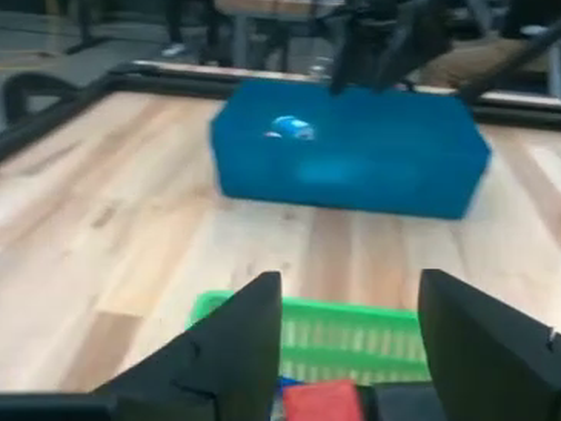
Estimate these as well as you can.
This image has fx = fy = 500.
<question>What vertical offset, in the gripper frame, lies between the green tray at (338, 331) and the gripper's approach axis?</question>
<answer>0.098 m down</answer>
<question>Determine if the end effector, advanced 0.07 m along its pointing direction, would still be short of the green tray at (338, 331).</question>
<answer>yes</answer>
